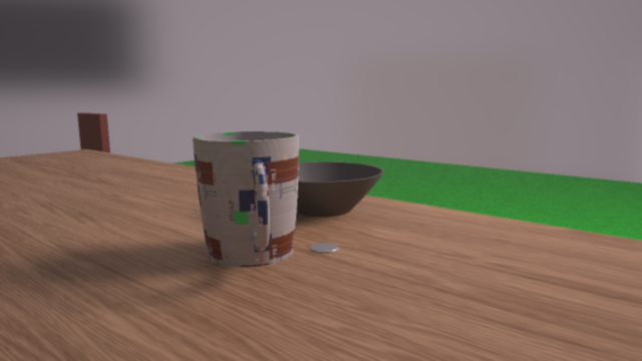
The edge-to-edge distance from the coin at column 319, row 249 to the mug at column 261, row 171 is 1.6 cm.
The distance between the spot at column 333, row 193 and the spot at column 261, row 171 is 17.7 cm.
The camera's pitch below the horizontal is 11°.
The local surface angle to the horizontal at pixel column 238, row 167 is 88°.
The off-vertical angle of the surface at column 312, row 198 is 40°.
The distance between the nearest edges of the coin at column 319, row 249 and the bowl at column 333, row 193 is 7.5 cm.
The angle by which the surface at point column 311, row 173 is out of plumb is 38°.
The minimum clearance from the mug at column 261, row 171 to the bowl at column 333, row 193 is 5.2 cm.
